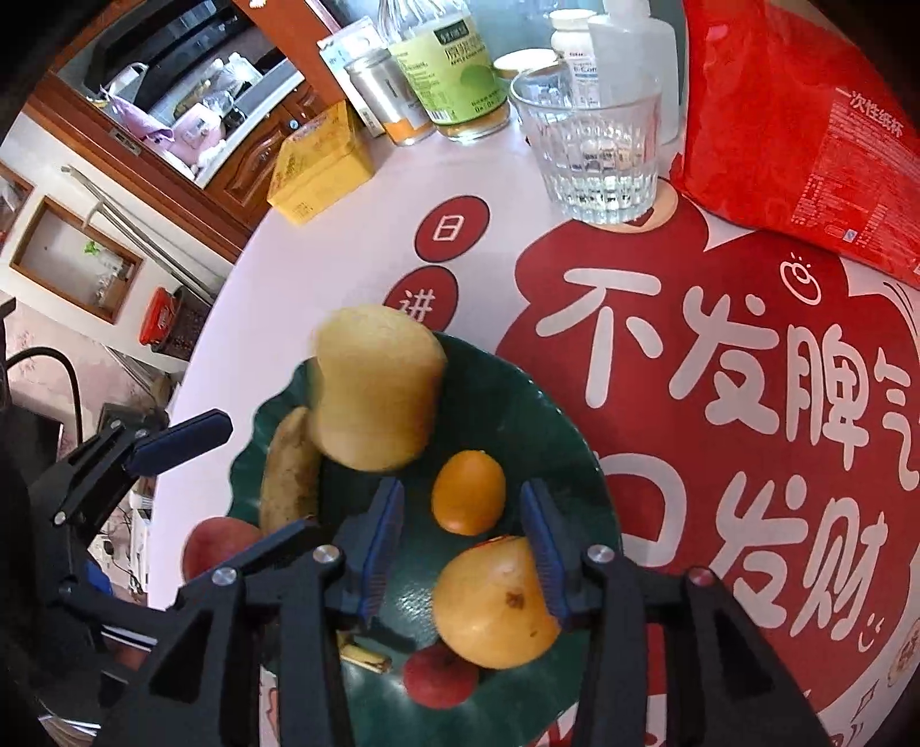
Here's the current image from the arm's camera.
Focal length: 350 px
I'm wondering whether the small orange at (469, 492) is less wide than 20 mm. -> nope
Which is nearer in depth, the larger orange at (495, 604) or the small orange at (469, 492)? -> the larger orange
